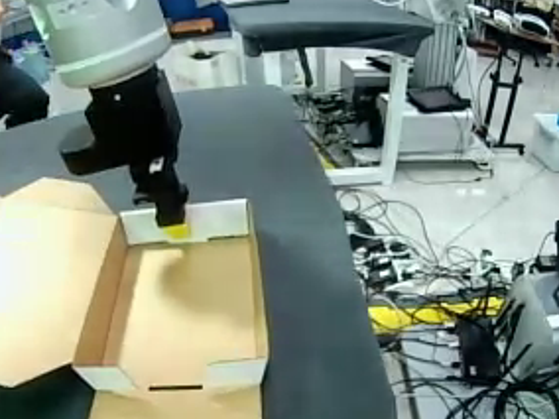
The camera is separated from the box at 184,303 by thirty-seven centimetres.
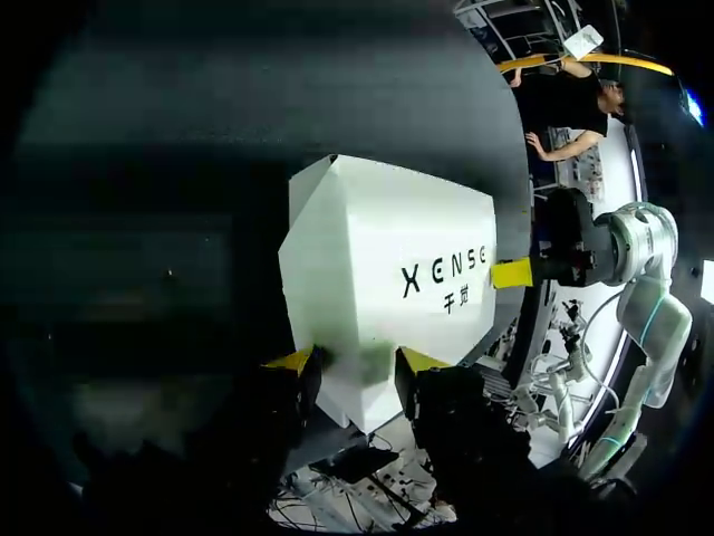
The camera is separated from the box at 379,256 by ten centimetres.
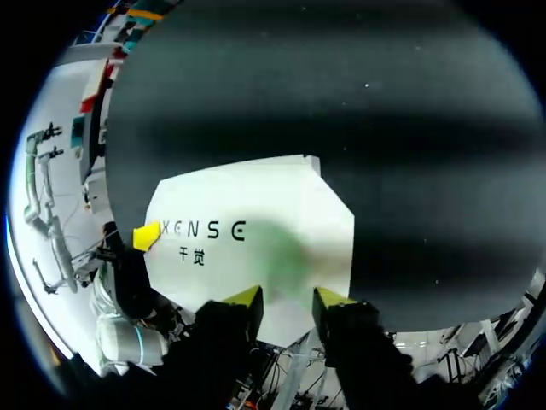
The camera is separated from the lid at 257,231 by thirteen centimetres.
